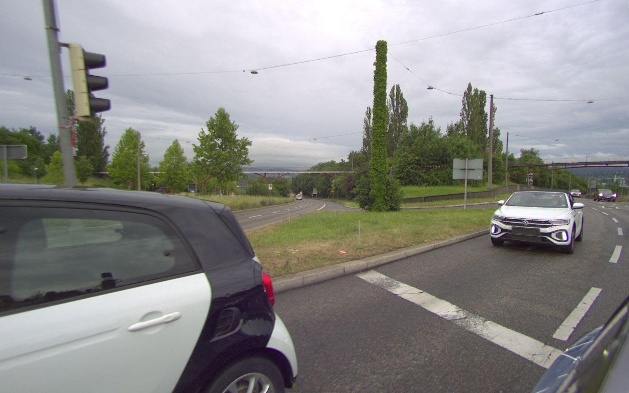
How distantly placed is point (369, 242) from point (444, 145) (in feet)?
128

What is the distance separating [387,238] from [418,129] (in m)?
44.7

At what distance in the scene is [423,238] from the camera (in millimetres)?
8903

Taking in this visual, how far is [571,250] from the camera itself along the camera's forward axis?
7828 millimetres

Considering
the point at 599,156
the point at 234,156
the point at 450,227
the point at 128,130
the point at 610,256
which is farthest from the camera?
the point at 599,156

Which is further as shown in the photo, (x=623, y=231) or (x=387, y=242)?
(x=623, y=231)

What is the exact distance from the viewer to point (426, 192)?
121 ft

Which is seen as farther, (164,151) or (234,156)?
(164,151)

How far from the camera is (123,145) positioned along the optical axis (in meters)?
55.9

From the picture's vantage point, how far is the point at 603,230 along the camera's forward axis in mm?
11708

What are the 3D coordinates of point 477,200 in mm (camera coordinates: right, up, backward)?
(17191, -731, -33383)

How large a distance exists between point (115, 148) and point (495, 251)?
61815 mm

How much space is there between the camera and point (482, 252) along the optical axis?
7753mm

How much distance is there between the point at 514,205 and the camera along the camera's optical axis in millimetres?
8949

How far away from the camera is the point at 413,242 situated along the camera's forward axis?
8.24 metres

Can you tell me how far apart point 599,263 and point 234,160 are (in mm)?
34003

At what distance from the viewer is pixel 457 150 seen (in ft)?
142

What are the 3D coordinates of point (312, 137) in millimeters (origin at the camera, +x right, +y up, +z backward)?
(390, 8506, -52163)

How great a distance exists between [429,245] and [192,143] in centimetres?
3341

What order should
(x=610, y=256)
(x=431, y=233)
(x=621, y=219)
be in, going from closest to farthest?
(x=610, y=256) < (x=431, y=233) < (x=621, y=219)

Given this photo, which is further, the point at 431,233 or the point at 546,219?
the point at 431,233

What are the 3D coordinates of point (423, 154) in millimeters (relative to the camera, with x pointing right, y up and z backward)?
(15420, 5009, -44209)

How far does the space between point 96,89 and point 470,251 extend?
810 cm
